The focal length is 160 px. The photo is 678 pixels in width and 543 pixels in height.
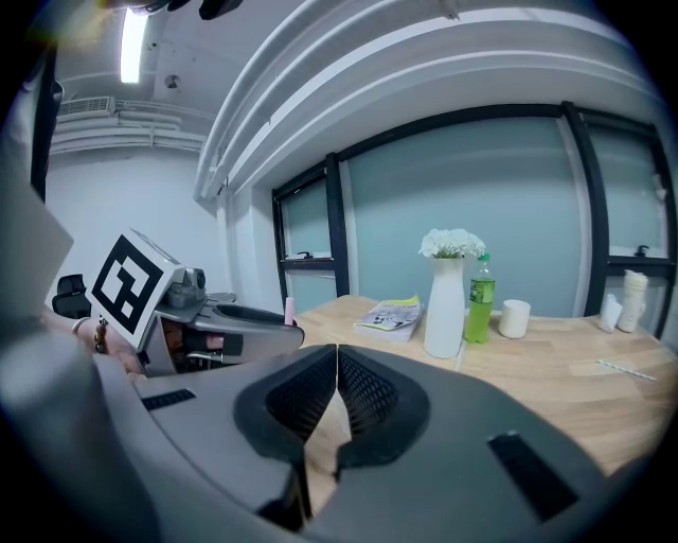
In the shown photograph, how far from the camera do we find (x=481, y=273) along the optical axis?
0.320 m

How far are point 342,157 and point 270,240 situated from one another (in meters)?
1.142

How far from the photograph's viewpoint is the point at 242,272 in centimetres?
190.5

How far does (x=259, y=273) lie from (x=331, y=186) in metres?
1.146

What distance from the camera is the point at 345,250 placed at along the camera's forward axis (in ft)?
3.991

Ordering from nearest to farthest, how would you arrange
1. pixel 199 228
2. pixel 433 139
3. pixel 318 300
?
pixel 433 139 → pixel 318 300 → pixel 199 228

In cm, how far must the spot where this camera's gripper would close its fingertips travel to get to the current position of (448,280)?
31.3

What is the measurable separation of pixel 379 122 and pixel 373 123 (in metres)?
0.039

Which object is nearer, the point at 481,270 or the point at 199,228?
the point at 481,270

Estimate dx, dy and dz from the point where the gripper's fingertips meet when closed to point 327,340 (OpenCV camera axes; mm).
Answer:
(-31, 161, 344)

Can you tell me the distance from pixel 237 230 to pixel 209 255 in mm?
614

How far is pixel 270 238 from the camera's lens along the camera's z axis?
169.3 cm

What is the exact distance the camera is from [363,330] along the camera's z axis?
483mm

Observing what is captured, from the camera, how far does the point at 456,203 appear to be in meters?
0.735

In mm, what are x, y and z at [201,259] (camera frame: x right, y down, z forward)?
(-1944, -135, 1824)

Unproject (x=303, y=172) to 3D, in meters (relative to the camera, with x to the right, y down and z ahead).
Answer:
(-0.350, -0.908, 1.351)

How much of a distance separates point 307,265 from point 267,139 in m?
1.185

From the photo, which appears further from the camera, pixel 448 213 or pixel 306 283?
pixel 306 283

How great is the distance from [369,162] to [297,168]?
0.657m

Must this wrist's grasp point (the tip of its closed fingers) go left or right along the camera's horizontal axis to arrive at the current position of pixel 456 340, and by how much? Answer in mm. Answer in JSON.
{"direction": "right", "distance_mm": 276}

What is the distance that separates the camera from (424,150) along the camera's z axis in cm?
77.7

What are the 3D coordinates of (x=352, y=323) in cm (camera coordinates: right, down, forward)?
(4.1, 19.5, 54.9)

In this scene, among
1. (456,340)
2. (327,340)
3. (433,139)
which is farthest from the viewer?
(433,139)

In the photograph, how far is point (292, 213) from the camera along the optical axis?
5.354 ft

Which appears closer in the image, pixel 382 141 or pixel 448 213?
pixel 448 213

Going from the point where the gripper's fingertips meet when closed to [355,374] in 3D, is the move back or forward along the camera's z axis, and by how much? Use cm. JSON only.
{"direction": "back", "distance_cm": 2.1}

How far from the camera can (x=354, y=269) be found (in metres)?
1.237
